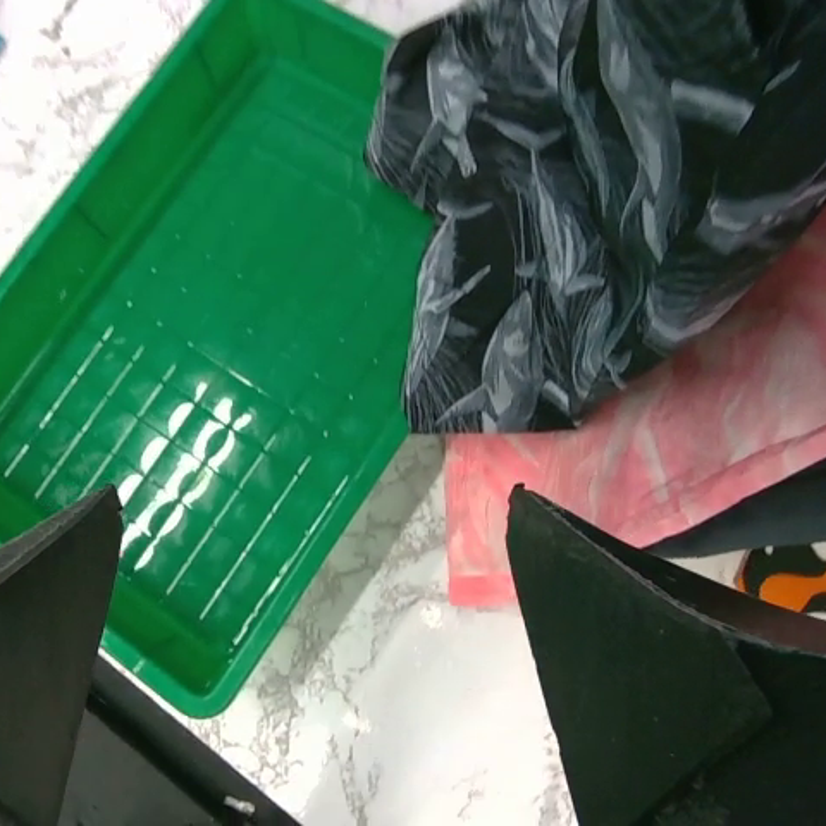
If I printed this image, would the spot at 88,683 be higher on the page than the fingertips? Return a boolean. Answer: False
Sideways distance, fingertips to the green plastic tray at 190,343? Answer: 81 millimeters left
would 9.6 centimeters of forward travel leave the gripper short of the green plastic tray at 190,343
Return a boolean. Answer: True
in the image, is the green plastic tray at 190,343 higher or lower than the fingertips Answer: Higher
